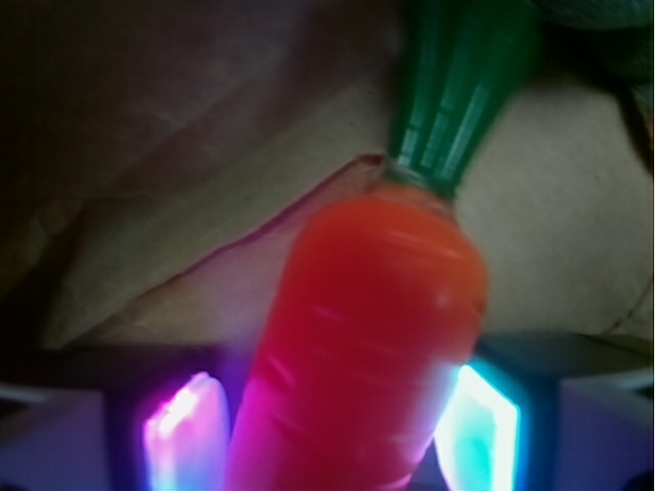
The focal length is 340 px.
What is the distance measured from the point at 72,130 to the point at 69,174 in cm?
1.1

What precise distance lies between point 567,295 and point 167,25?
0.118 m

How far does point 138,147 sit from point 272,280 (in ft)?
0.144

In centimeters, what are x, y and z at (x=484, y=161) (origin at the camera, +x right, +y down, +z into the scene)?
(4.2, -2.2, 8.0)

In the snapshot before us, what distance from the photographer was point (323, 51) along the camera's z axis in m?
0.078

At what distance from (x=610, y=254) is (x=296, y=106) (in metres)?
0.086

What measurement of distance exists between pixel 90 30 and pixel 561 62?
12.1cm

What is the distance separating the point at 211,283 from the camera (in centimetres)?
7.8

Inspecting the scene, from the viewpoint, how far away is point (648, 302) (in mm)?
78

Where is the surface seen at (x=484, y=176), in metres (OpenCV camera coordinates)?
(0.042, -0.018, 0.080)

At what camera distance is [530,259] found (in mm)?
80

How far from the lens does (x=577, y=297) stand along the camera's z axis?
0.259ft

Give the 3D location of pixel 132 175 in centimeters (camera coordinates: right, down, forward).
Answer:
(-4.1, -1.7, 7.7)

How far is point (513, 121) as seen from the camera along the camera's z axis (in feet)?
0.265

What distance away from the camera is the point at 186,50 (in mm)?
77

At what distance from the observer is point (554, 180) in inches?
3.16

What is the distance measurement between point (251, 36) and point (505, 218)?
0.075 m

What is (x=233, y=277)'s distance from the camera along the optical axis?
7.8 centimetres
